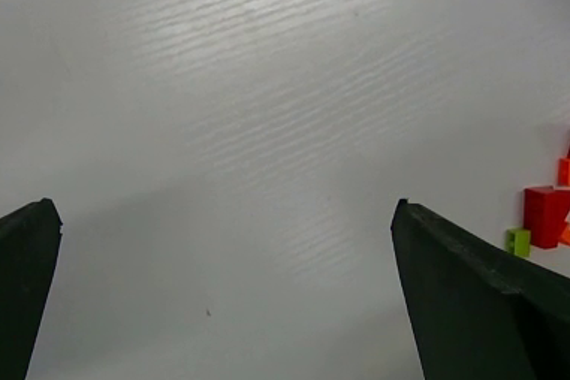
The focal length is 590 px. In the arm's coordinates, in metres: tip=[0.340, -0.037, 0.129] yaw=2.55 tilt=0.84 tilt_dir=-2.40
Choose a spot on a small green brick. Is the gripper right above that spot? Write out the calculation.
Small green brick: pixel (518, 237)
Where the gripper would land: (165, 169)
Offset right in the image ≈ 0.194 m
Offset up in the image ≈ -0.045 m
Image right, in the arm's axes = (cos(yaw), sin(yaw)) = (cos(2.55), sin(2.55)) = (-0.830, 0.558)
Image up, in the arm's axes = (-sin(yaw), cos(yaw)) = (-0.558, -0.830)
Move = offset right × image right + offset up × image up = 0.194 × (-0.830, 0.558) + (-0.045) × (-0.558, -0.830) = (-0.136, 0.146) m
Target = tip + move = (0.340, -0.037) + (-0.136, 0.146) = (0.204, 0.109) m
Distance to move = √((-0.136)² + 0.146²) = 0.200 m
Lined up (within 0.02 m)? 0.200 ≥ 0.02, so no
